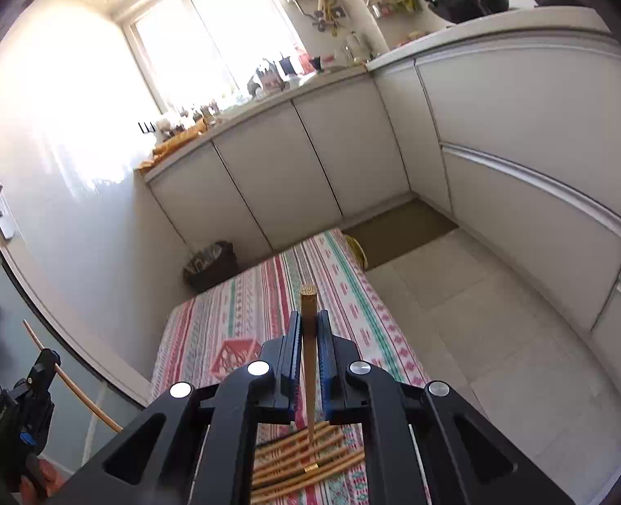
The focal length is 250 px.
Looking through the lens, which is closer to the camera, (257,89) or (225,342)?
(225,342)

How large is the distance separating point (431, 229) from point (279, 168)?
0.727 m

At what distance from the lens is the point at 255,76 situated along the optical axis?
129.4 centimetres

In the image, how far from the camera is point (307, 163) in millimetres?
1088

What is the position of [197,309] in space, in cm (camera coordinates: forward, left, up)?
(66.8, 32.8, -16.6)

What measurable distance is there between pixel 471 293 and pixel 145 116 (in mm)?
1873

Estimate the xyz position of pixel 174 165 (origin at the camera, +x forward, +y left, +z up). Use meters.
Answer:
(0.986, 0.623, 0.400)

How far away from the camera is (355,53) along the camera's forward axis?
115.0 centimetres

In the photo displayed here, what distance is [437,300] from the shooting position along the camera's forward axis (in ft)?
2.402

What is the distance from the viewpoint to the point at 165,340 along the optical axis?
1.997 feet

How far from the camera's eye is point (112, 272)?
2.085ft

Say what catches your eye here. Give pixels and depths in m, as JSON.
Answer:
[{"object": "striped tablecloth", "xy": [253, 303], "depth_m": 0.601}, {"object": "dark bin", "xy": [210, 266], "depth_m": 0.985}, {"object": "pink lattice holder", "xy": [234, 356], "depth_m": 0.374}]

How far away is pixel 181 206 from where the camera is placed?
1.087m

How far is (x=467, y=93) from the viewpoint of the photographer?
0.470m

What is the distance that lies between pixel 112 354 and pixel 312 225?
1.023 m

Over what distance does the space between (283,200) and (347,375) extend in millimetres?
1128

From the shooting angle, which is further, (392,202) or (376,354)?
(392,202)

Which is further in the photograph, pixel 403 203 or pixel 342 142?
pixel 403 203
